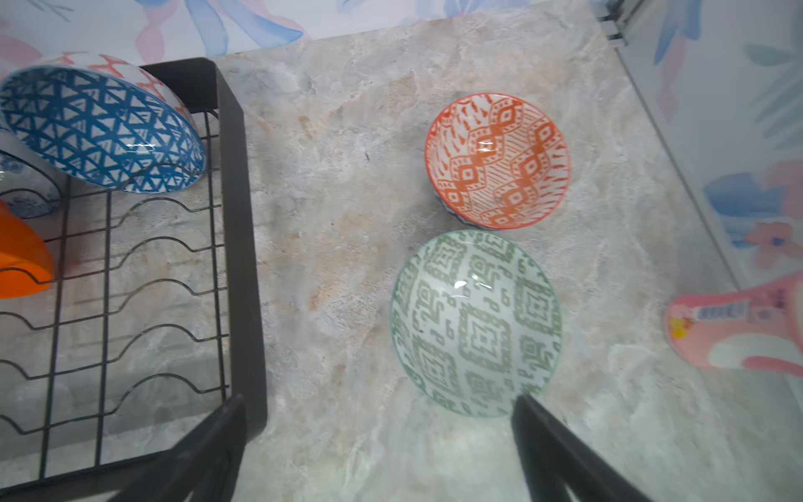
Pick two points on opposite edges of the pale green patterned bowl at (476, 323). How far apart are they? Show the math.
Physical size ≈ 12.0 cm
Edges: (406, 372), (544, 274)
Apparent size = √((544 − 406)² + (372 − 274)²) = 169 px
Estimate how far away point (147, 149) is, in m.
0.269
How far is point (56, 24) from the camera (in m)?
0.287
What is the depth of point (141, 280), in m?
0.257
